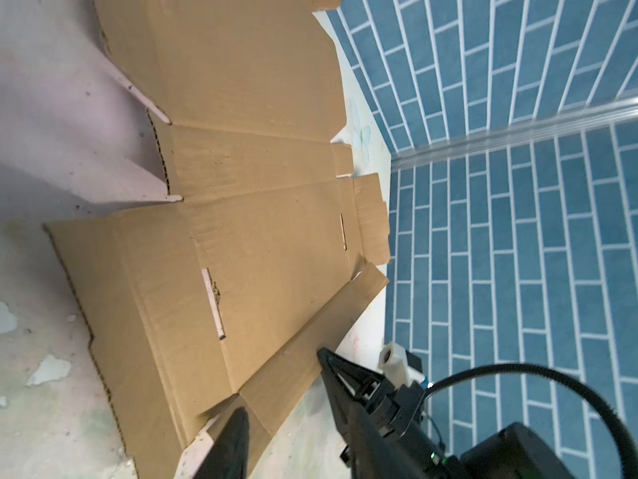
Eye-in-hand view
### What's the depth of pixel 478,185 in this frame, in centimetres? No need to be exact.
Around 70 centimetres.

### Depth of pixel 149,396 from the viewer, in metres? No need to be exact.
0.16 metres.

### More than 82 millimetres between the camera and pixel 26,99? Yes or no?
yes

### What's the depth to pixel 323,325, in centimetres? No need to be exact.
Maybe 34 centimetres.

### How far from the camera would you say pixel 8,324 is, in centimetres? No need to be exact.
Close to 11 centimetres.

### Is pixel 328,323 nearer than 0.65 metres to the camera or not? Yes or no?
yes

